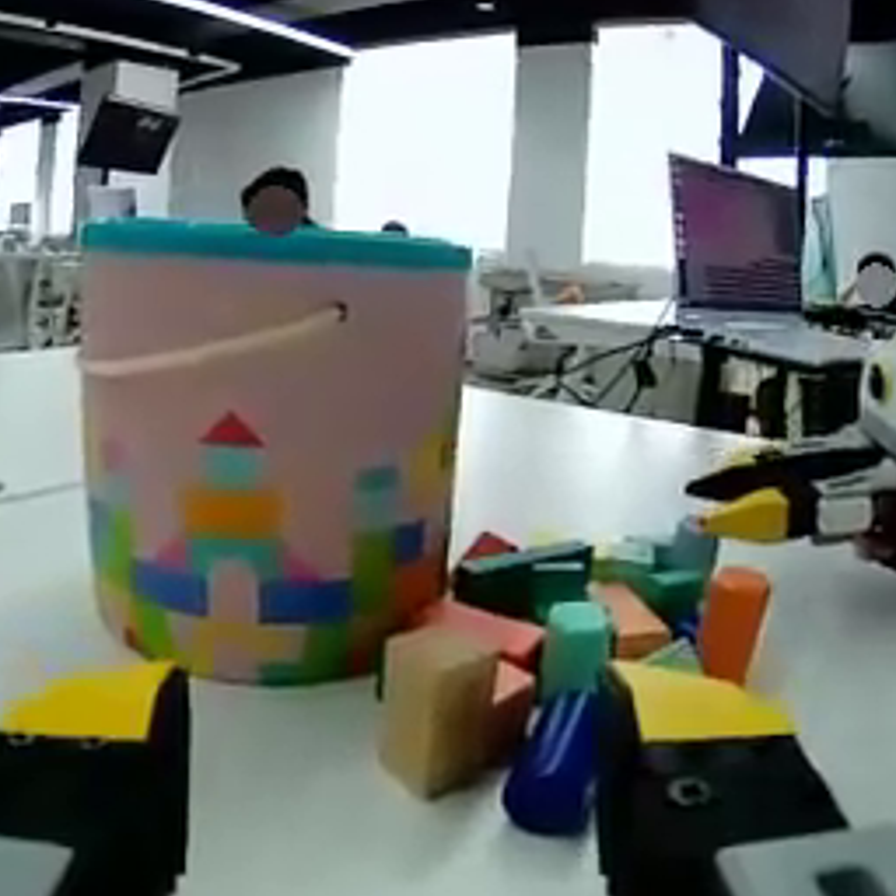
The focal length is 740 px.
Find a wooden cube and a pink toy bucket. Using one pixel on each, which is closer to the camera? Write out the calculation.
Wooden cube: pixel (439, 701), depth ≈ 23.4 cm
Pink toy bucket: pixel (274, 379), depth ≈ 28.8 cm
Comparison: 23.4 < 28.8
Closer to the camera: wooden cube
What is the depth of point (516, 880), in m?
0.197
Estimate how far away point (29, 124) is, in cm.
594.2
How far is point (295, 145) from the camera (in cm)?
620.9
